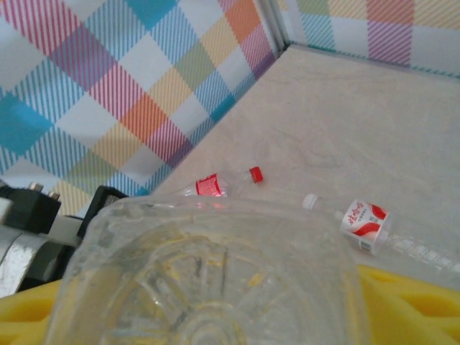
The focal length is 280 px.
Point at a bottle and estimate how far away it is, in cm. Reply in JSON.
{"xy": [381, 233], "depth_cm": 36.6}
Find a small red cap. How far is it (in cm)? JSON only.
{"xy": [256, 174], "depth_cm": 54.2}
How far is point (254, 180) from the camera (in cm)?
55.6
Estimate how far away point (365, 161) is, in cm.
49.1
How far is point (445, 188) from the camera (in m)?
0.414
